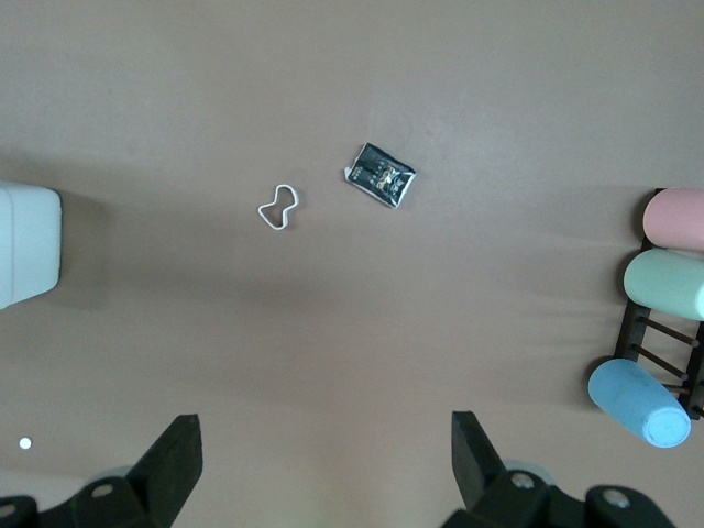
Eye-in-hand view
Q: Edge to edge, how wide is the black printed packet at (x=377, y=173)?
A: 0.072 meters
